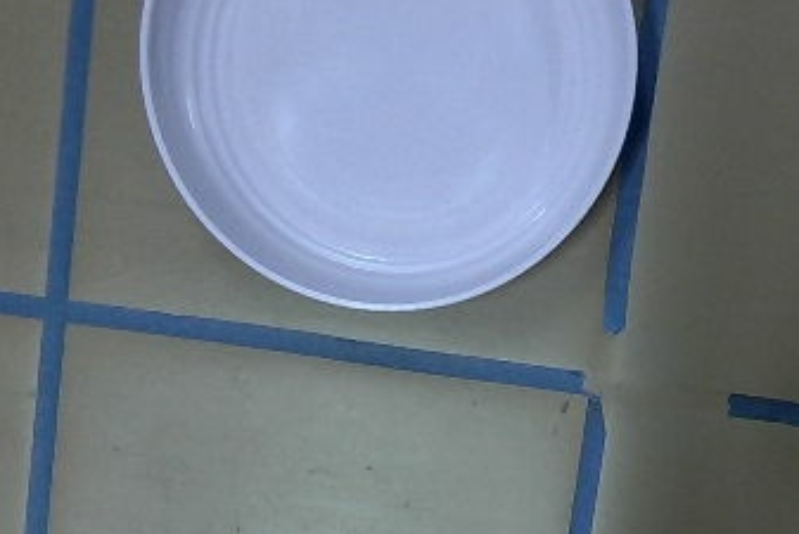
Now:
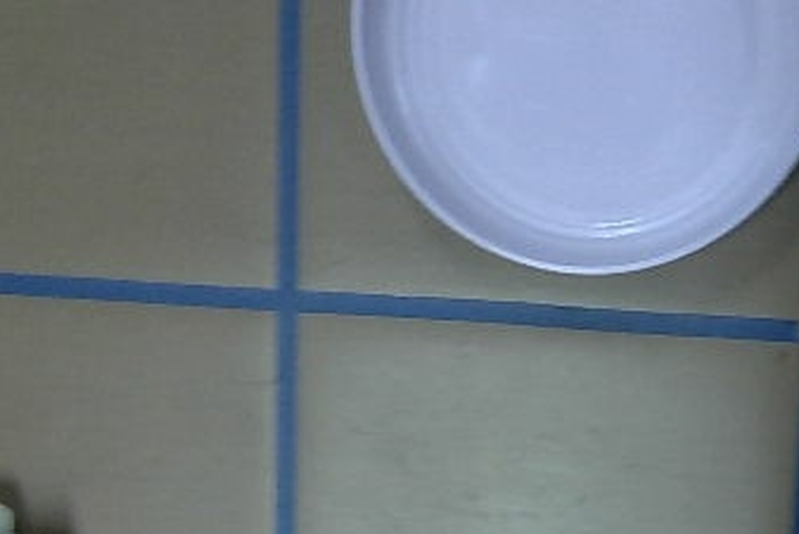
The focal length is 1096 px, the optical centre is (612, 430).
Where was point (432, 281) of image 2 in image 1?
[212, 301]
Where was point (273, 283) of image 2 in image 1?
[42, 291]
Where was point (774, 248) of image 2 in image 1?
[563, 298]
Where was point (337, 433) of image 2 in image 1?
[99, 450]
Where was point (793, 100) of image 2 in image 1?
[587, 155]
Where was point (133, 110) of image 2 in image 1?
out of view
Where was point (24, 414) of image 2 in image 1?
out of view
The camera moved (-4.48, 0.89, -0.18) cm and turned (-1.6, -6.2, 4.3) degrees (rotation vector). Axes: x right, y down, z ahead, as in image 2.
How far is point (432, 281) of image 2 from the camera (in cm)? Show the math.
In image 1: (212, 301)
Lens distortion: small
Without the rotation = (212, 301) rotated by (1.6, 6.2, -4.3) degrees = (331, 300)
Disparity in x = 331 - 432 = -101 px
Pixels from centre = 331 - 612 = -281 px
Depth = (focal length * move right - pixels from centre * move ahead) / disparity = (1096 * (-4.48) - (-281) * (-0.18)) / (-101) = (-4910.08 - 50.58) / (-101) = -4960.66 / (-101) = 49.1 cm
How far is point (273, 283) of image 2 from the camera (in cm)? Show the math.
In image 1: (42, 291)
Lens distortion: small
Without the rotation = (42, 291) rotated by (1.6, 6.2, -4.3) degrees = (174, 304)
Disparity in x = 174 - 273 = -99 px
Pixels from centre = 174 - 612 = -438 px
Depth = (focal length * move right - pixels from centre * move ahead) / disparity = (1096 * (-4.48) - (-438) * (-0.18)) / (-99) = (-4910.08 - 78.84) / (-99) = -4988.92 / (-99) = 50.4 cm
